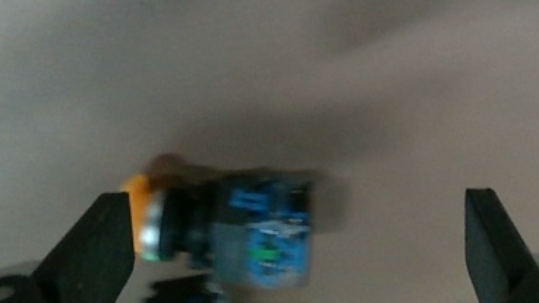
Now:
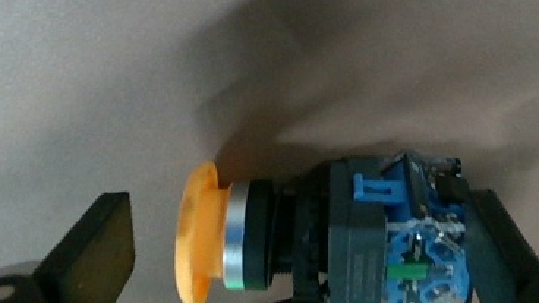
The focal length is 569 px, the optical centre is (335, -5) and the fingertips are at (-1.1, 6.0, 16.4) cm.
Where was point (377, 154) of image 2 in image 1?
[253, 175]
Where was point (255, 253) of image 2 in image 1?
[168, 237]
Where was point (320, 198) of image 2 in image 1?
[209, 203]
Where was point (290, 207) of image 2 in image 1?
[193, 207]
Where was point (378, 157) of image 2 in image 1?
[254, 177]
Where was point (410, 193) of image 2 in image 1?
[272, 203]
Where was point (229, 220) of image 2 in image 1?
[152, 214]
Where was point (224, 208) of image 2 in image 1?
[150, 206]
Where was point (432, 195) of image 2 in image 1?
[287, 205]
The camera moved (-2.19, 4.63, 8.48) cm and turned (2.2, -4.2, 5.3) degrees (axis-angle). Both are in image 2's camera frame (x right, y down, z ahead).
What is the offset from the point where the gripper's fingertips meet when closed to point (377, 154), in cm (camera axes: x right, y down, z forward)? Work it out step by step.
In image 1: (253, 175)
Lens distortion: small
With the camera's turn undone = (253, 175) rotated by (-2.2, 4.2, -5.3) degrees = (312, 203)
Disparity in x = 312 − 377 = -65 px
Pixels from centre = 312 − 335 = -23 px
Depth = (focal length × move right − pixels from centre × move ahead) / disparity = (569 × (-2.19) − (-23) × 8.48) / (-65) = (-1246.11 − (-195.04)) / (-65) = -1051.07 / (-65) = 16.2 cm
Right of the camera = (x − centre x) × depth / focal length = (377 − 335) × 16.2 / 569 = 1.2 cm
Down from the camera = (y − centre y) × depth / focal length = (154 − (-5)) × 16.2 / 569 = 4.5 cm
Offset = (right, down, depth) − fingertips = (1.2, 4.5, 16.2) − (-1.1, 6.0, 16.4) = (2.3, -1.5, -0.2) cm
Is that point where the fingertips would close? maybe
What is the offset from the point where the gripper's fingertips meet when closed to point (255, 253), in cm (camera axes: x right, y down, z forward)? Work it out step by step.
In image 1: (168, 237)
Lens distortion: small, but the parallax is too slight for a reliable depth
Depth by eye ≈ 14.7 cm
Right of the camera = (x − centre x) × depth / focal length = (255 − 335) × 14.7 / 569 = -2.1 cm
Down from the camera = (y − centre y) × depth / focal length = (253 − (-5)) × 14.7 / 569 = 6.7 cm
Offset = (right, down, depth) − fingertips = (-2.1, 6.7, 14.7) − (-1.1, 6.0, 16.4) = (-1.0, 0.7, -1.7) cm
Is that point where the fingertips would close? yes
